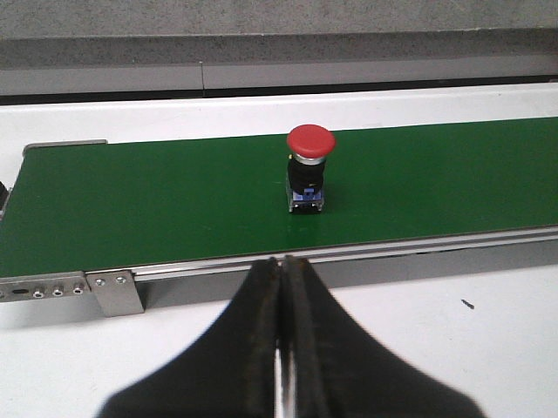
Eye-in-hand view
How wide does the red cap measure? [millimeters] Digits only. 37
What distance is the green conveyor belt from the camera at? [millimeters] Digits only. 377
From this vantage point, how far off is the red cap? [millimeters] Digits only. 326
